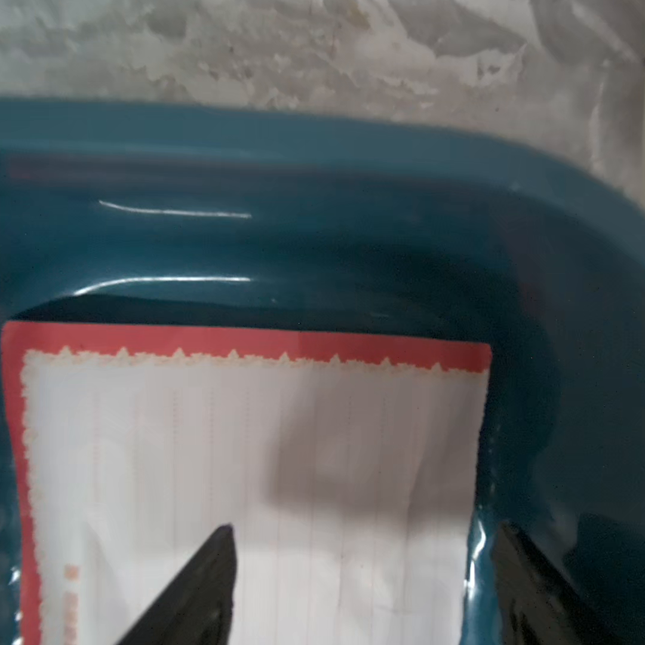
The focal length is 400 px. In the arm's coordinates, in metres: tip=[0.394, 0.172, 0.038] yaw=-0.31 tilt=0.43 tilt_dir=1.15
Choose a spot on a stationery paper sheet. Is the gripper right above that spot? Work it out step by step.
Stationery paper sheet: pixel (307, 438)
Spot straight below the gripper: (369, 518)
Gap right in the image ≈ -0.017 m
Gap up in the image ≈ 0.021 m
Image right, in the arm's axes = (cos(yaw), sin(yaw)) = (cos(-0.31), sin(-0.31)) = (0.952, -0.305)
Image up, in the arm's axes = (-sin(yaw), cos(yaw)) = (0.305, 0.952)
Move = gap right × image right + gap up × image up = -0.017 × (0.952, -0.305) + 0.021 × (0.305, 0.952) = (-0.010, 0.025) m
New position = tip + move = (0.394, 0.172) + (-0.010, 0.025) = (0.384, 0.197) m
Distance to move = √((-0.010)² + 0.025²) = 0.027 m
Lined up (within 0.02 m)? 0.027 ≥ 0.02, so no
